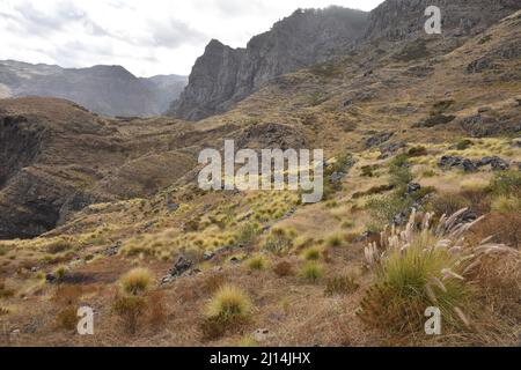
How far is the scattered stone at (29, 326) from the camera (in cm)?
860.9
